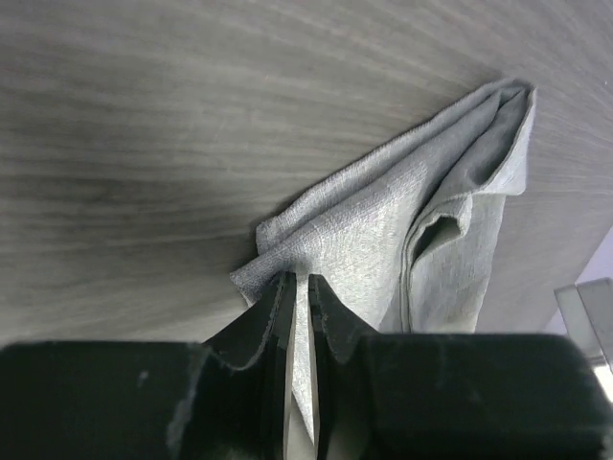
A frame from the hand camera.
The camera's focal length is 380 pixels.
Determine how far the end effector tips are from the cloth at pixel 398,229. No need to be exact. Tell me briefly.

The cloth at pixel 398,229 is located 6 centimetres from the end effector's fingertips.

